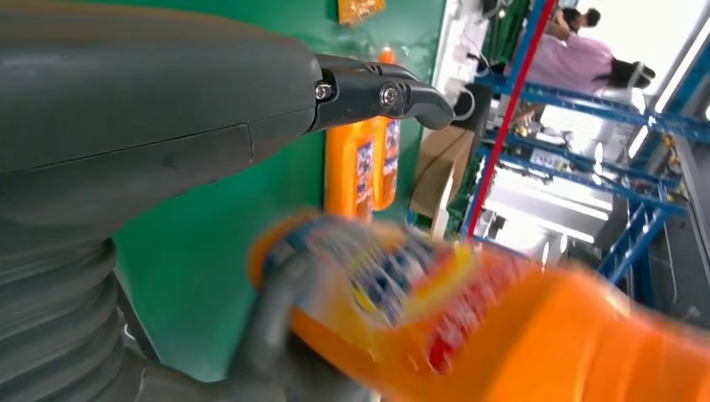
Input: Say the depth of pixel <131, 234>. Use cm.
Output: approx. 30.9 cm
